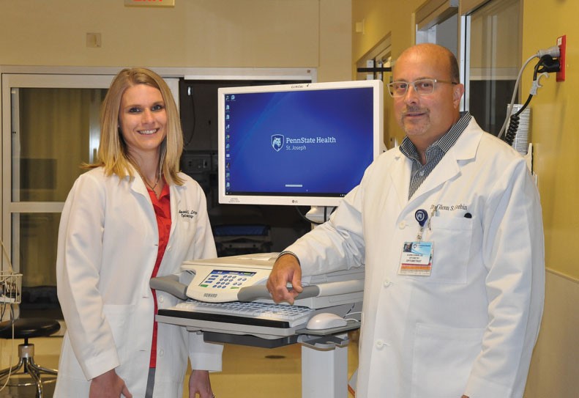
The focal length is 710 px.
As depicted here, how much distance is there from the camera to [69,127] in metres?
6.25

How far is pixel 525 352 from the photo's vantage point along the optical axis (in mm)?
1662

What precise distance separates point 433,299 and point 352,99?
3.14 feet

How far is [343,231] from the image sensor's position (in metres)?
2.13

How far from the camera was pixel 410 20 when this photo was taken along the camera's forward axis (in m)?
4.33

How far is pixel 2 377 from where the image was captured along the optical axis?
178 inches

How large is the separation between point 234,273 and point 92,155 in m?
4.50

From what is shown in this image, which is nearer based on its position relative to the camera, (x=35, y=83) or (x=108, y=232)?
(x=108, y=232)

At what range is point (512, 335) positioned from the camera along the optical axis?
1.62m

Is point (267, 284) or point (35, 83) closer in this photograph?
point (267, 284)

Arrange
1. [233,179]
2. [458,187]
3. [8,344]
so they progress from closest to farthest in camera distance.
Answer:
[458,187]
[233,179]
[8,344]

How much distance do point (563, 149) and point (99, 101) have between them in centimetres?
479

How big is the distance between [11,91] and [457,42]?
4.12 m

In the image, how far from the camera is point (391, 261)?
72.0 inches

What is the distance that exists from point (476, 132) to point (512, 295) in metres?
0.46

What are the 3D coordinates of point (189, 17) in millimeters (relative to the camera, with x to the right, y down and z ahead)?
(-869, -1578, 6219)

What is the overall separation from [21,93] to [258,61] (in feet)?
6.84

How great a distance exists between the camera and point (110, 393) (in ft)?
6.72

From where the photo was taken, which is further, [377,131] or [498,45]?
[498,45]

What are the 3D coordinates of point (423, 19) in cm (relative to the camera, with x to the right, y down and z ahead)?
(77, -103, 410)

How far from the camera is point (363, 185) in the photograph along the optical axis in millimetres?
2100

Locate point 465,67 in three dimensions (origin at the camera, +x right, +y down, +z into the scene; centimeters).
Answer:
(91, -68, 369)

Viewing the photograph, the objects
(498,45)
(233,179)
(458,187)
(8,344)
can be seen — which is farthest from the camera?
(8,344)
